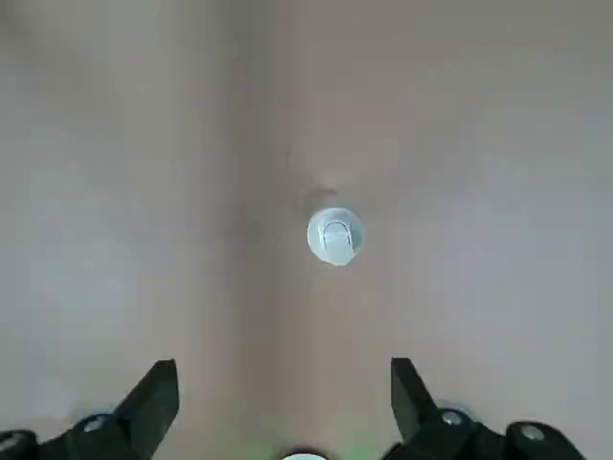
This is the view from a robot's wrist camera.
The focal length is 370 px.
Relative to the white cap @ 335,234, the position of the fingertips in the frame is lower.
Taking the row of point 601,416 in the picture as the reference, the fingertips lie above it.
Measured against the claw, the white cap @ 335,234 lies right.
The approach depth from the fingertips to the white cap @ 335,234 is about 0.22 m.
